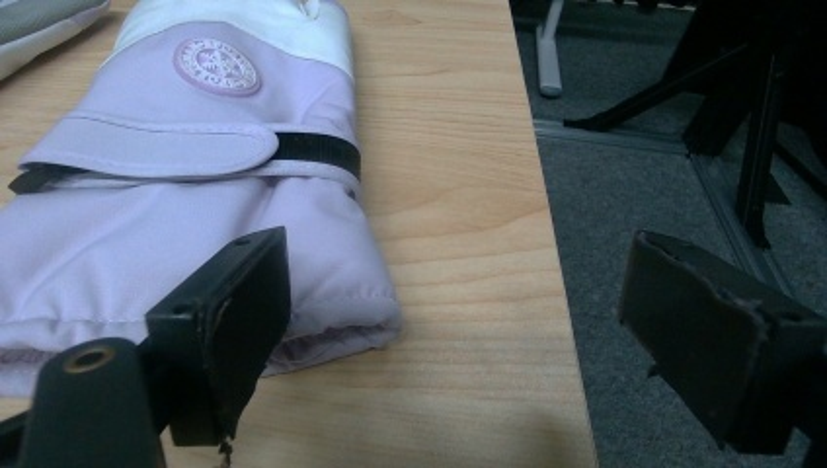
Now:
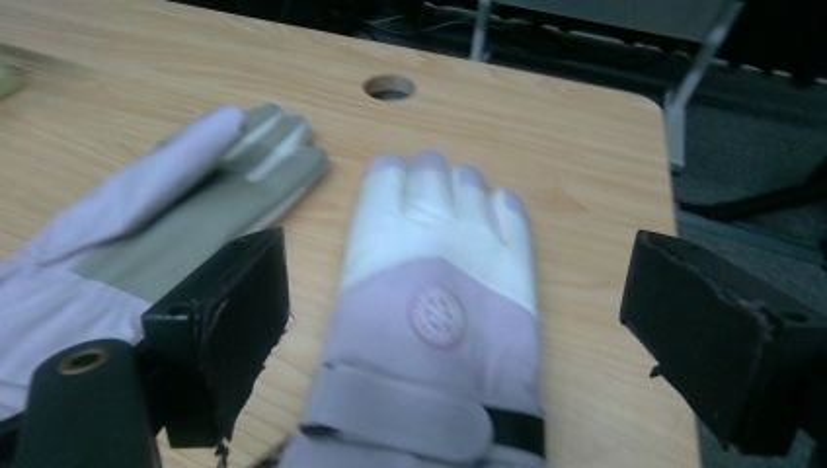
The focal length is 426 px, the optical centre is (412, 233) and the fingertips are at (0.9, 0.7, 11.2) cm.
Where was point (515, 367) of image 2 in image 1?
[323, 110]
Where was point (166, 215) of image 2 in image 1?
out of view
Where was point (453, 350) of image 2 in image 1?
[243, 97]
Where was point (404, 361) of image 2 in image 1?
[174, 108]
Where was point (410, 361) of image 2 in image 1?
[181, 106]
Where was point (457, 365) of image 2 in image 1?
[248, 109]
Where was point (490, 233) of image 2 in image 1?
[294, 10]
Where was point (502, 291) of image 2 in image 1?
[308, 55]
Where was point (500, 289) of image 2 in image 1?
[306, 54]
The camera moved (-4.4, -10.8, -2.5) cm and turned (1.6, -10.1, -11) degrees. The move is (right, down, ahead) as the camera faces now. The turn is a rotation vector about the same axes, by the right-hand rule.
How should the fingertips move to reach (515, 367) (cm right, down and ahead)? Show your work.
Match in image 1: (323, 110)
Lens distortion: small
Corrected for the turn = (323, 110) rotated by (-1.6, 10.1, 11) degrees = (422, 117)
Disparity in y = 117 − 367 = -250 px
Pixels from centre = 117 − 233 = -116 px
Depth = (focal length × move down − pixels from centre × move ahead) / disparity = (426 × (-10.8) − (-116) × (-2.5)) / (-250) = (-4600.8 − 290) / (-250) = -4890.8 / (-250) = 19.6 cm
Right of the camera = (x − centre x) × depth / focal length = (515 − 412) × 19.6 / 426 = 4.7 cm
Down from the camera = (y − centre y) × depth / focal length = (367 − 233) × 19.6 / 426 = 6.2 cm
Offset = (right, down, depth) − fingertips = (4.7, 6.2, 19.6) − (0.9, 0.7, 11.2) = (3.8, 5.5, 8.4) cm
Is that point where the fingertips would close? no
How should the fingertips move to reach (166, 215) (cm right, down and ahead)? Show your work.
Match in image 1: out of view, so can't triangulate
Depth by eye ≈ 24.3 cm
Right of the camera ≈ -14.2 cm
Down from the camera ≈ -1.0 cm
Offset = (right, down, depth) − fingertips = (-14.2, -1.0, 24.3) − (0.9, 0.7, 11.2) = (-15.1, -1.7, 13.1) cm
Is that point where the fingertips would close? no
